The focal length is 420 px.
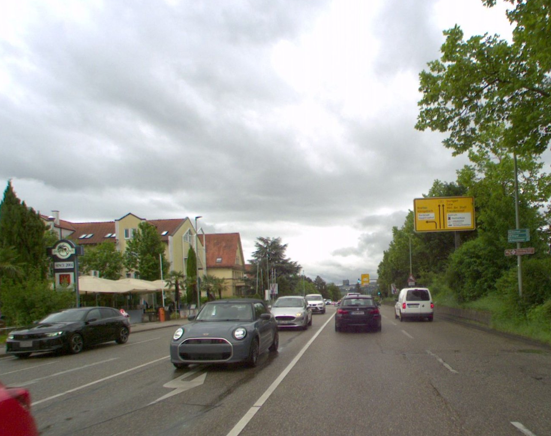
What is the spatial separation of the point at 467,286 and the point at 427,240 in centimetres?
680

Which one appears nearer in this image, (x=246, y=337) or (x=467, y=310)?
(x=246, y=337)

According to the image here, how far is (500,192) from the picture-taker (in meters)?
20.9

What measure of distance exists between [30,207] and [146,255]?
30.9 metres

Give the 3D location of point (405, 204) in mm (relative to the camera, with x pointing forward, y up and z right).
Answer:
(24420, 849, 7872)

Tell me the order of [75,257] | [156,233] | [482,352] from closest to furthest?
[482,352]
[75,257]
[156,233]

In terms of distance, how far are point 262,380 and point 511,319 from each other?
10365 millimetres

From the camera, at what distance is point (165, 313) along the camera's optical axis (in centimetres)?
3284

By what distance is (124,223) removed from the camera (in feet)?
211

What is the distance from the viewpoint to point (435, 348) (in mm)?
9930

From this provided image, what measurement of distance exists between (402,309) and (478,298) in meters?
3.83

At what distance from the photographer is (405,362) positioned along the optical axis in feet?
26.6

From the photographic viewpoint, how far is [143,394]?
6420 millimetres

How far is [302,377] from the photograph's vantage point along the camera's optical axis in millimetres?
6981

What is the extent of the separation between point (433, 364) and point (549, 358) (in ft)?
9.23

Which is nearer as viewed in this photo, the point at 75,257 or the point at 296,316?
the point at 296,316

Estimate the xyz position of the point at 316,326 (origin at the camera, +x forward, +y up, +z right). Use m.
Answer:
(17.66, -4.64, 1.83)

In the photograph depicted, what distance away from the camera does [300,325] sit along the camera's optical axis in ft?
60.9

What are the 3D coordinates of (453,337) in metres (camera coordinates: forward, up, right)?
(11.74, -3.58, 5.48)

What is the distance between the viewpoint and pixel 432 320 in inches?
768

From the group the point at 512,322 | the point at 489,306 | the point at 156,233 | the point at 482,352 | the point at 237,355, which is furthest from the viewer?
the point at 156,233

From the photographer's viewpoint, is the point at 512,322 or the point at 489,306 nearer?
the point at 512,322

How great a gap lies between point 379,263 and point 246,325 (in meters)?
71.0
